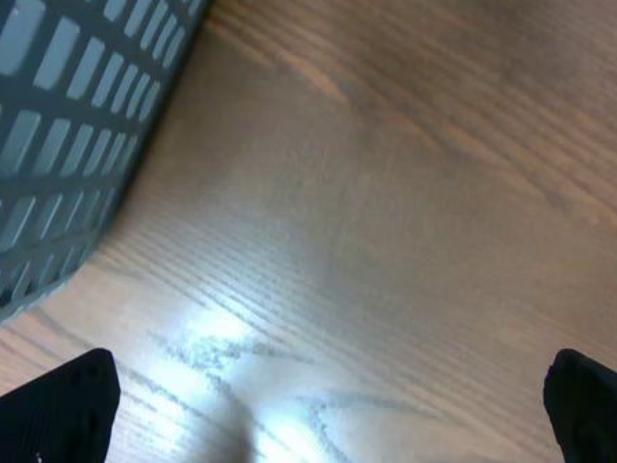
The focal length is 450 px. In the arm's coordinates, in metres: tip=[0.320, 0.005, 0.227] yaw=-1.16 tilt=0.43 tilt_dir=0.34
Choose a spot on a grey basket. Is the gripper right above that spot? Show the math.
Grey basket: pixel (37, 51)
Where the gripper would land: (316, 252)
Gap right in the image ≈ -0.097 m
Gap up in the image ≈ 0.087 m
Image right, in the arm's axes = (cos(yaw), sin(yaw)) = (cos(-1.16), sin(-1.16)) = (0.399, -0.917)
Image up, in the arm's axes = (-sin(yaw), cos(yaw)) = (0.917, 0.399)
Move = gap right × image right + gap up × image up = -0.097 × (0.399, -0.917) + 0.087 × (0.917, 0.399) = (0.041, 0.124) m
New position = tip + move = (0.320, 0.005) + (0.041, 0.124) = (0.361, 0.129) m
Distance to move = √(0.041² + 0.124²) = 0.131 m
Lined up (within 0.02 m)? 0.131 ≥ 0.02, so no
